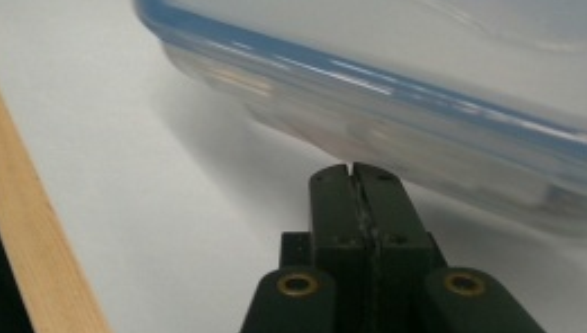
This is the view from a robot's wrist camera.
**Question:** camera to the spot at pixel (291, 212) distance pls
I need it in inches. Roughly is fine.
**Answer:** around 5 in

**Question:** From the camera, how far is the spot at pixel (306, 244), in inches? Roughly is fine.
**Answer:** around 4 in

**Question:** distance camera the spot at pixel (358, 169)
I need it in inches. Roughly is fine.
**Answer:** around 4 in

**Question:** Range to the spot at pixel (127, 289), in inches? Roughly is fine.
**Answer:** around 6 in

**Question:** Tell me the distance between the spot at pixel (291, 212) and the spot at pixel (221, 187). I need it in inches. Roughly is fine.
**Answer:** around 1 in

